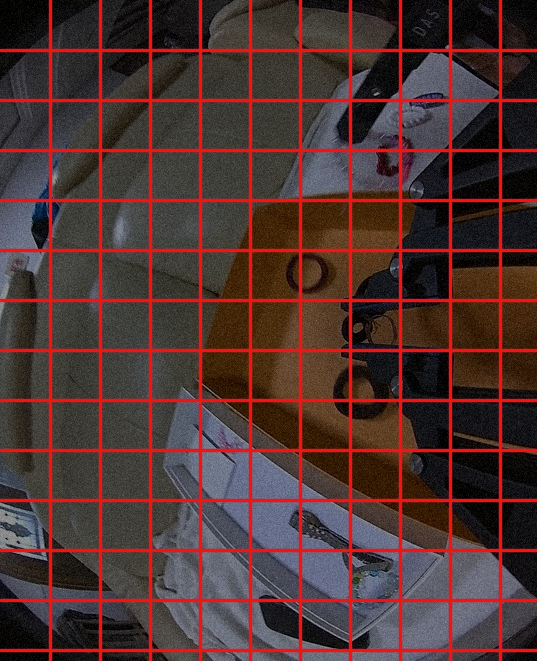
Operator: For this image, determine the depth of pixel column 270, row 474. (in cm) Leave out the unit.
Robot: 22.9
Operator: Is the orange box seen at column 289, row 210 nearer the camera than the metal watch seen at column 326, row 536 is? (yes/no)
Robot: No.
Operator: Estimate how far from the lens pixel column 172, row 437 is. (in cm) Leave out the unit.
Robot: 31.1
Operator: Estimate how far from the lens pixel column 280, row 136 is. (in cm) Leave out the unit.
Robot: 34.2
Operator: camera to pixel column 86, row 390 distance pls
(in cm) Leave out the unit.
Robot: 32.5
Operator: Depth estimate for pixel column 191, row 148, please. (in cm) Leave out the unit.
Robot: 32.1
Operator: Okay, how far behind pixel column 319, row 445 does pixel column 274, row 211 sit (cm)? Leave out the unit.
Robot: 7.3
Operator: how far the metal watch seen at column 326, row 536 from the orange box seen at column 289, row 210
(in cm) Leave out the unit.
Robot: 31.2
